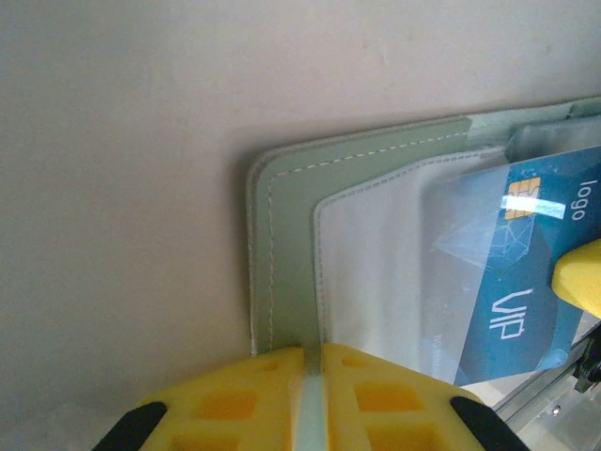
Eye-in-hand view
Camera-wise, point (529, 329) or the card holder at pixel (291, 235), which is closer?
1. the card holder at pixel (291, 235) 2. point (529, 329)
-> 1
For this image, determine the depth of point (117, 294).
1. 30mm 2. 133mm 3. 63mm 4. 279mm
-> 3
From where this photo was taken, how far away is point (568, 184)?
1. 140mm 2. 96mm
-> 2
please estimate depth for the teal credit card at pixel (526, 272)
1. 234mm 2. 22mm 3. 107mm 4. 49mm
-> 3
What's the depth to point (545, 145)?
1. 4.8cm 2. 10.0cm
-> 2
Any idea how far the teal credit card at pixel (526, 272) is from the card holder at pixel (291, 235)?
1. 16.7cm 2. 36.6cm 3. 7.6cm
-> 3
